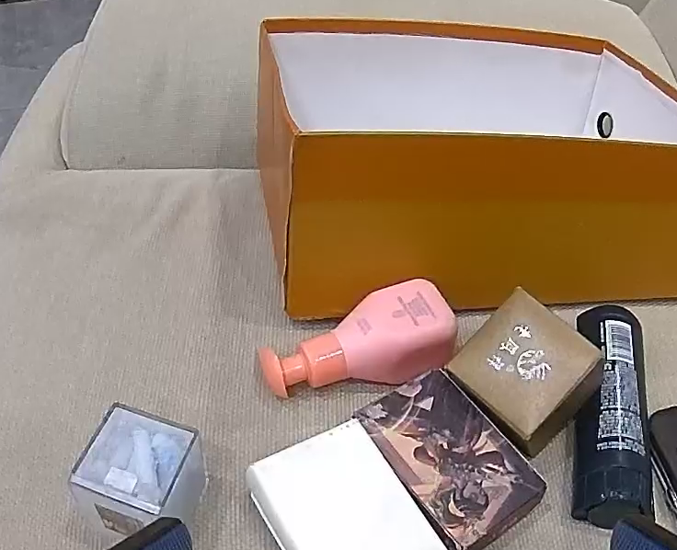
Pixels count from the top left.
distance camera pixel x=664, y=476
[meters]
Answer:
0.312 m
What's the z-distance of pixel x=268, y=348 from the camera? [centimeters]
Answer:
34.3 cm
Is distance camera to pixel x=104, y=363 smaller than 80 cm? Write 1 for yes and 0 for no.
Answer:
1
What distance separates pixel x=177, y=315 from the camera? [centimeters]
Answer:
38.4 cm
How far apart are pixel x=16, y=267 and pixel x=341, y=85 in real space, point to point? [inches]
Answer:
10.5 in
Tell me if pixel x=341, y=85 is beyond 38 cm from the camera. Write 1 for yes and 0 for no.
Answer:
1
